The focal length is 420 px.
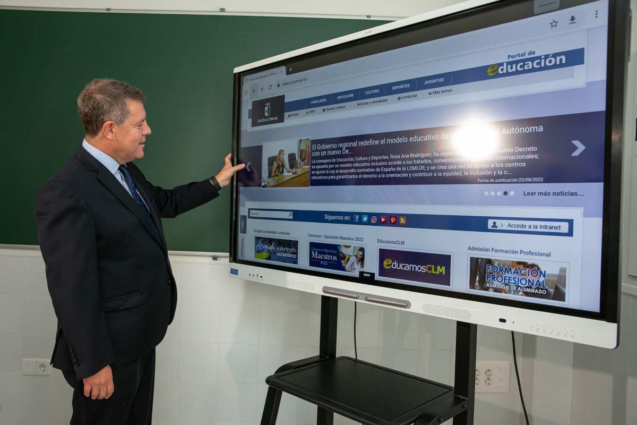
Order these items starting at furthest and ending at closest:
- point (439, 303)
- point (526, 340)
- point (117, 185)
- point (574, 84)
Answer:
point (526, 340), point (117, 185), point (439, 303), point (574, 84)

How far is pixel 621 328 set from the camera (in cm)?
173

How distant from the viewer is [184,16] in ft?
7.65

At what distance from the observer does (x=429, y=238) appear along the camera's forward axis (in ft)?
4.39

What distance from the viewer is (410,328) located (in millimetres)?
2256

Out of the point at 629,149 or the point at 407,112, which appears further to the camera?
the point at 629,149

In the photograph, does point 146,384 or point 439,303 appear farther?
point 146,384

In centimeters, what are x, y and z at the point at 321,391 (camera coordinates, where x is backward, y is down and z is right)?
(-134, 57, 1)

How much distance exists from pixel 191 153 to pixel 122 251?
0.95 metres

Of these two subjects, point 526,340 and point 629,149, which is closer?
point 629,149

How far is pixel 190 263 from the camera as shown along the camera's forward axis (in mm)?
2344

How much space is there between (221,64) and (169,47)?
0.31 m

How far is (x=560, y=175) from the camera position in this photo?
1.10m

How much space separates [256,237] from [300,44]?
1116mm

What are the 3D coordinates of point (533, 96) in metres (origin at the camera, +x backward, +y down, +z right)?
(-1.15, -0.31, 0.59)

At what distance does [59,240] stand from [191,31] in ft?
4.82

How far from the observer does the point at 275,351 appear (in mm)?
2328

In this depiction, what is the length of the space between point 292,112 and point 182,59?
0.97 metres

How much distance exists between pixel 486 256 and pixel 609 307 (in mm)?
314

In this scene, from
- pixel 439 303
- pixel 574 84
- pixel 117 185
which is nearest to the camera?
pixel 574 84

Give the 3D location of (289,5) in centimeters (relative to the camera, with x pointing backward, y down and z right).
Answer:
(-229, -113, -16)

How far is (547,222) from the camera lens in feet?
3.66

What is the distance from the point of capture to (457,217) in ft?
4.19
